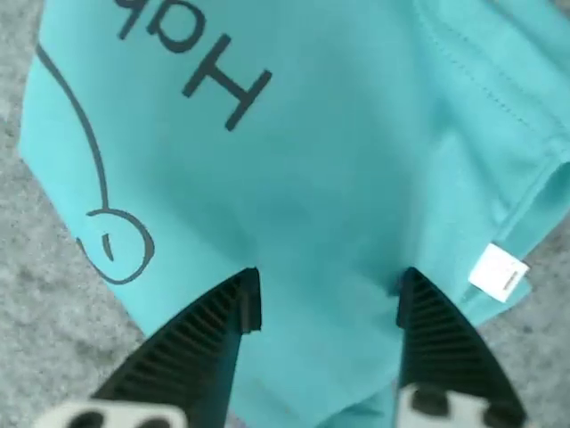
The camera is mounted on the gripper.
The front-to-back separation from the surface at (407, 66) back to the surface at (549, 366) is 69 mm.
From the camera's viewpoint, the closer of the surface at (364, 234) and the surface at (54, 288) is the surface at (364, 234).
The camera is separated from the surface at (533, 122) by 115 mm.
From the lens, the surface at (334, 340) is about 137 mm away.
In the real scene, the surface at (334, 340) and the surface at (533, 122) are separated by 90 mm, point to point.
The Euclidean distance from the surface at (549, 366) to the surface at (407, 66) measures 159 mm.
